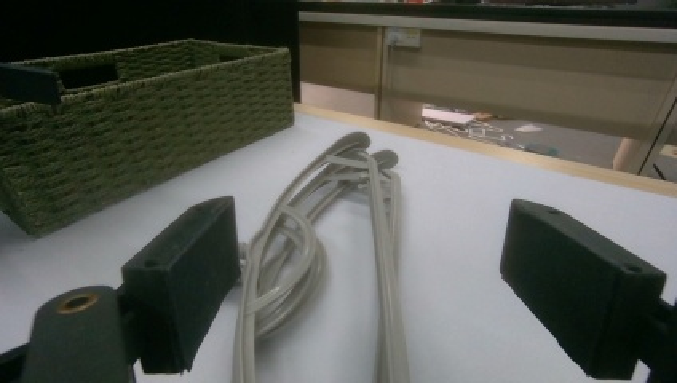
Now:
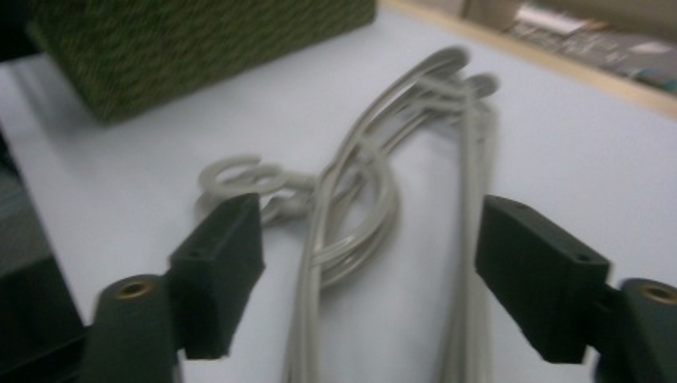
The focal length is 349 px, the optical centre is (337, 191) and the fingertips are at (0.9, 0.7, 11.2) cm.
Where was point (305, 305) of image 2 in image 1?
[242, 350]
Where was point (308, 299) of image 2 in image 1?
[245, 344]
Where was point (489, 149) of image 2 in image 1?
[395, 206]
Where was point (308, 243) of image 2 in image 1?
[243, 296]
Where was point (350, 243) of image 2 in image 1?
[279, 290]
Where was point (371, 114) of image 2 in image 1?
[293, 189]
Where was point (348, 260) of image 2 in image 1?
[279, 309]
